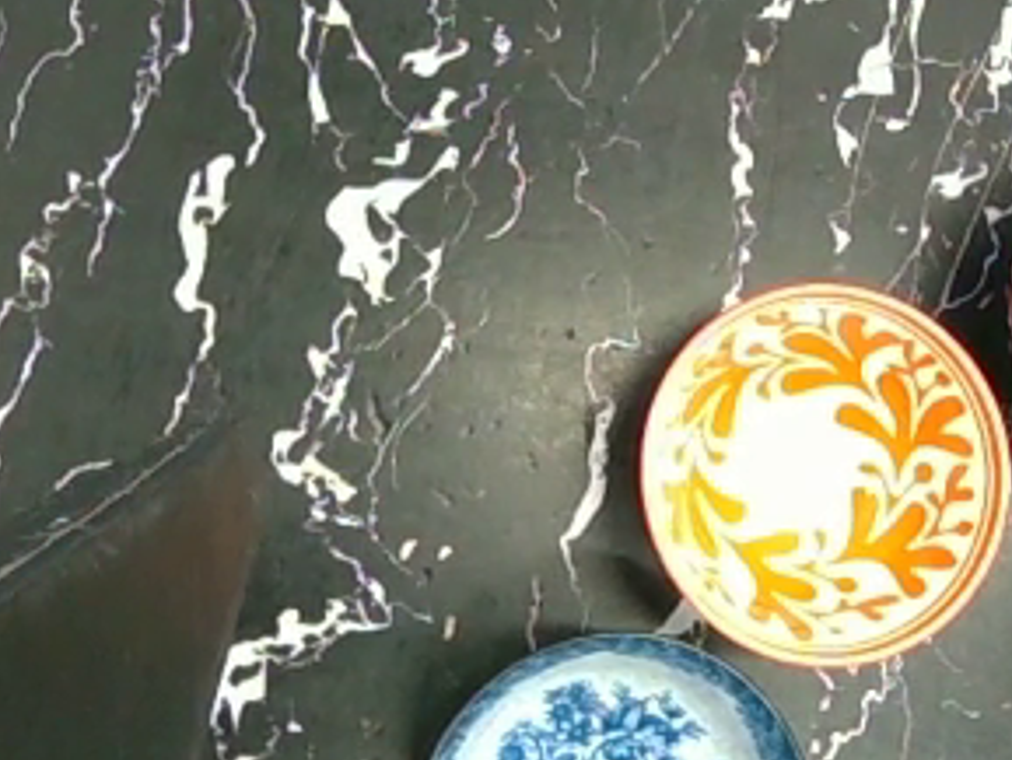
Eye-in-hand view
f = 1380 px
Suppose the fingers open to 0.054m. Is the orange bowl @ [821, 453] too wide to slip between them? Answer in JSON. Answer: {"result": true}
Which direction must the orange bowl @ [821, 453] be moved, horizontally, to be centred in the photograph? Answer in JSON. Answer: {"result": "left"}
